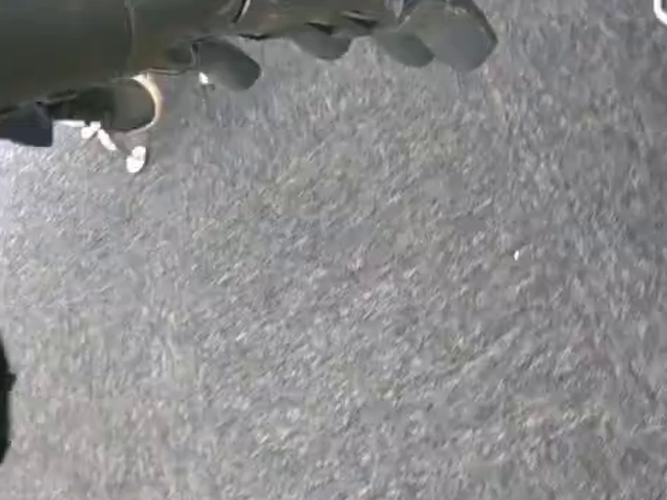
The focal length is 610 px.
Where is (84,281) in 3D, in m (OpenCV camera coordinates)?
(-0.438, 0.057, 1.074)

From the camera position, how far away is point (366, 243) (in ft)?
2.434

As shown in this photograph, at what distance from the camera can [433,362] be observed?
2.116 feet

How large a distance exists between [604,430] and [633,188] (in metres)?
0.231

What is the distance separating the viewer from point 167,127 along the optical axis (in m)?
1.058

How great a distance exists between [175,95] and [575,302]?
0.779 meters

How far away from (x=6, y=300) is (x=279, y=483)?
2.592 feet

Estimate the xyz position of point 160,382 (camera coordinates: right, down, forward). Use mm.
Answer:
(-253, 194, 888)

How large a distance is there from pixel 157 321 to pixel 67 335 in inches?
9.32

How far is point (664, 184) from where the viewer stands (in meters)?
0.560

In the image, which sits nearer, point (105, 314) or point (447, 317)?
point (447, 317)

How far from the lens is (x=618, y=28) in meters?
0.637

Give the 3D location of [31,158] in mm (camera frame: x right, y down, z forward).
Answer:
(-651, -196, 1325)

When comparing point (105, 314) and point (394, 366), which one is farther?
point (105, 314)

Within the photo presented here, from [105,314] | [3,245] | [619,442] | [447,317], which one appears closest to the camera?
[619,442]

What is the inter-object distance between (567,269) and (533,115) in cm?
18.3

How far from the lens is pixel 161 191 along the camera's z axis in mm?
1015

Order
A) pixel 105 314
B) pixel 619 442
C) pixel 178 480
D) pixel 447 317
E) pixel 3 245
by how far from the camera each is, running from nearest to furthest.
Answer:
pixel 619 442
pixel 447 317
pixel 178 480
pixel 105 314
pixel 3 245

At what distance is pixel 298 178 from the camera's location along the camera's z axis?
0.842 m

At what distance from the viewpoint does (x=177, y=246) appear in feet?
3.121

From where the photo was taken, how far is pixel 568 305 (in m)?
0.579

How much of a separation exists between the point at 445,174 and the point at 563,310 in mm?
214

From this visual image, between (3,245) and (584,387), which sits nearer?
(584,387)
